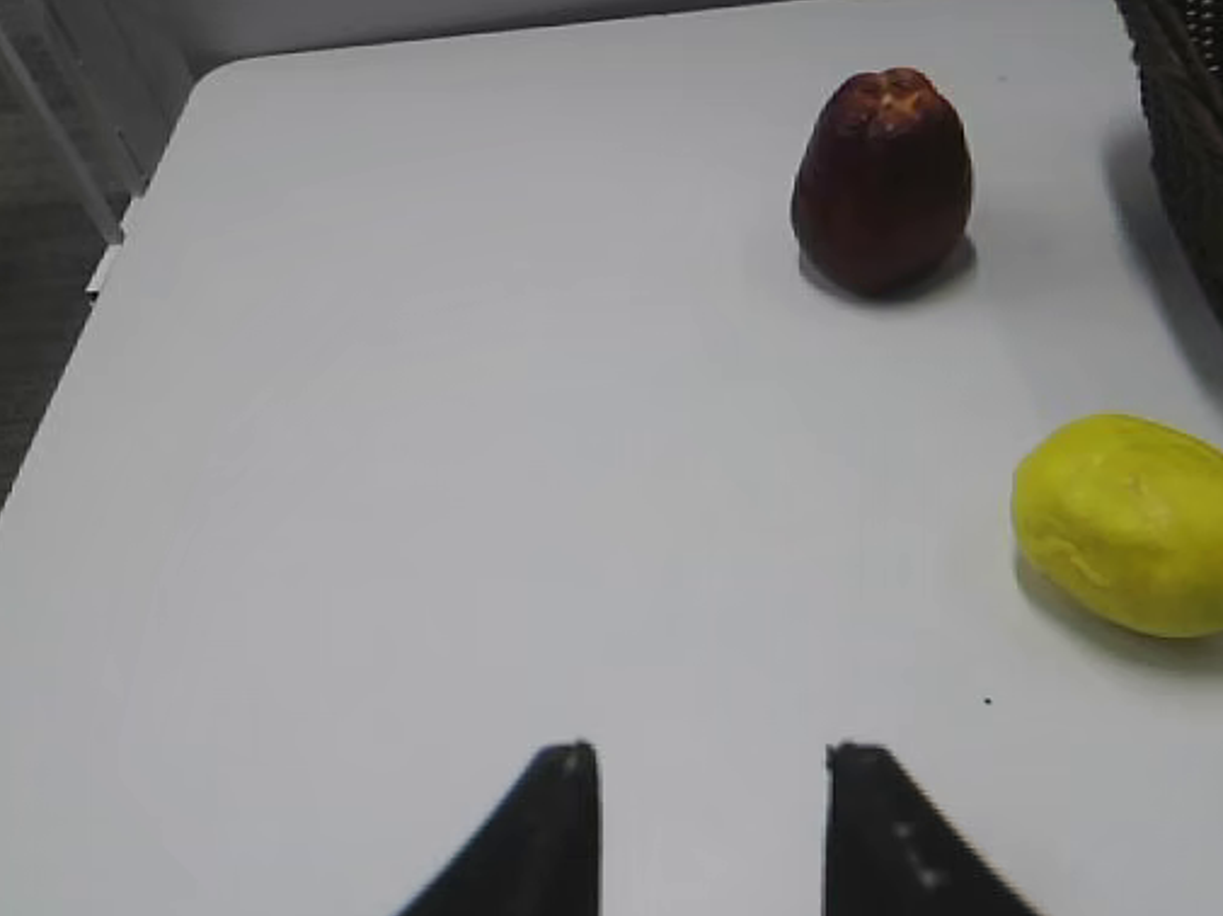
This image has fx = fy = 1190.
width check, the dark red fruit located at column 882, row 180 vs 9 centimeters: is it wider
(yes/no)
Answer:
No
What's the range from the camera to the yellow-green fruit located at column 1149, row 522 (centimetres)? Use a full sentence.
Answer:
Seen from the camera, the yellow-green fruit located at column 1149, row 522 lies at a depth of 33.2 centimeters.
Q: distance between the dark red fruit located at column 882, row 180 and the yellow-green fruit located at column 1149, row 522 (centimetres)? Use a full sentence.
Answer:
Between the dark red fruit located at column 882, row 180 and the yellow-green fruit located at column 1149, row 522, the distance is 16.9 centimeters.
